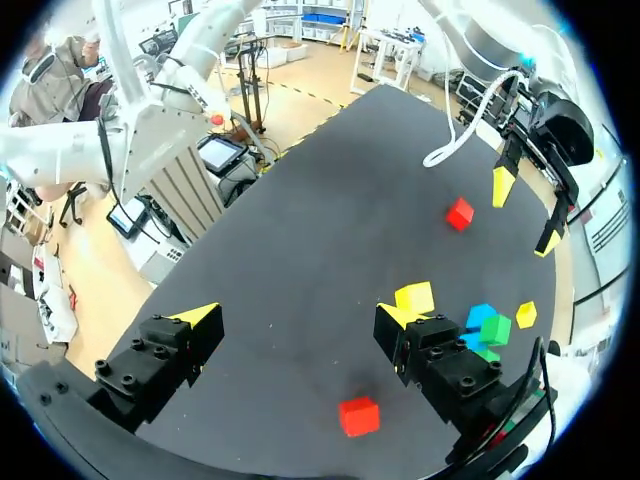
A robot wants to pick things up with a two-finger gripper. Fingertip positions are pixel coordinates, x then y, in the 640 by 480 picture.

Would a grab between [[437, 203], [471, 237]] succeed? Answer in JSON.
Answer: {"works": true}

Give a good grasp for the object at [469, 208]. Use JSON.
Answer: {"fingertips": [[444, 205], [468, 227]]}

